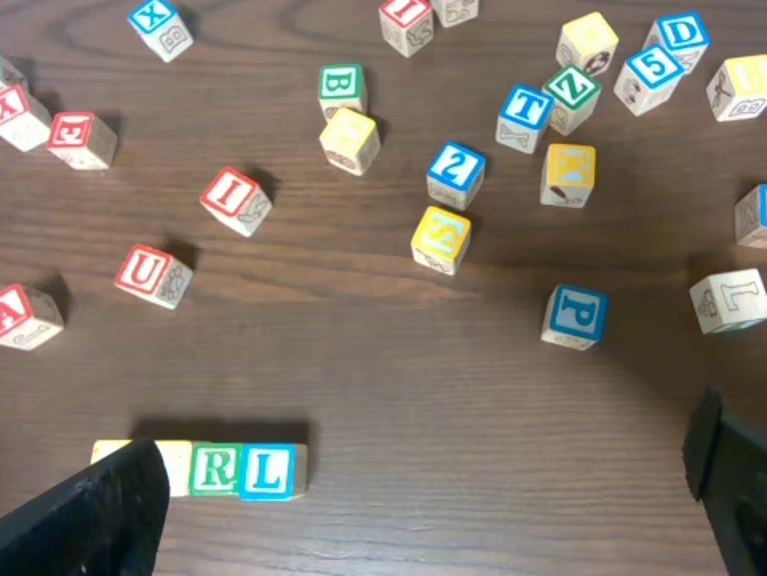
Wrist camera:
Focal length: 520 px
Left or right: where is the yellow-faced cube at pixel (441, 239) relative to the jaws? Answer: I'd say right.
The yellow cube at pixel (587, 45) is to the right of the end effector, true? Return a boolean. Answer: True
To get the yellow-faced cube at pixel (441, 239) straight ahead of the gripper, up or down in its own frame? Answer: It's down.
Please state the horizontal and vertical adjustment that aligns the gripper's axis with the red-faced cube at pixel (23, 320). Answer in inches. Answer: Go 10.0 in left and 3.4 in down.
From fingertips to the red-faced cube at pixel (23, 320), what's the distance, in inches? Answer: Around 13.6 in, I'd say.
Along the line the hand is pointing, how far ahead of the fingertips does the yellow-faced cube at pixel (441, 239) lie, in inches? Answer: It's 9.3 in.
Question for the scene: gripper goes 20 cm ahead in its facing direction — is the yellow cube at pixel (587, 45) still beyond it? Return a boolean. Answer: True
